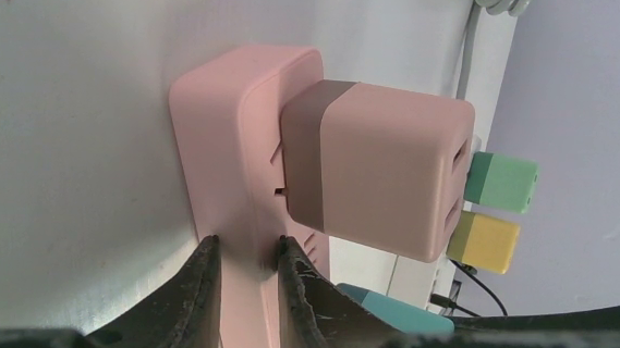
Suppose the robot is aiming for the pink adapter at [345, 152] but is positioned above the pink power strip at [227, 98] by mistake. To fix this, should it move left or right? -> right
Suppose a light puff of air blows the pink adapter at [345, 152] slightly toward the camera's right. Do the pink adapter at [345, 152] and the pink power strip at [227, 98] end up closer together or further apart? -> further apart
